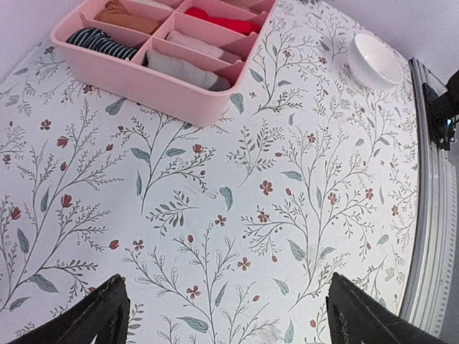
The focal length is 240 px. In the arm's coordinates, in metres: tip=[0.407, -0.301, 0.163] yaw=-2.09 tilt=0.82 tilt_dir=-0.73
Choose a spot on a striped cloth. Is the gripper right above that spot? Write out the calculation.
Striped cloth: at (93, 39)
Going straight down, the gripper lands at: (195, 269)
Gap right in the image ≈ -0.143 m
Gap up in the image ≈ 0.243 m
Image right, in the arm's axes = (cos(yaw), sin(yaw)) = (cos(-2.09), sin(-2.09)) = (-0.496, -0.868)
Image up, in the arm's axes = (-sin(yaw), cos(yaw)) = (0.868, -0.496)
Move = gap right × image right + gap up × image up = -0.143 × (-0.496, -0.868) + 0.243 × (0.868, -0.496) = (0.282, 0.004) m
Goal = tip + move = (0.407, -0.301) + (0.282, 0.004) = (0.689, -0.297) m
Distance to move = √(0.282² + 0.004²) = 0.282 m
Lined up (within 0.02 m)? 0.282 ≥ 0.02, so no
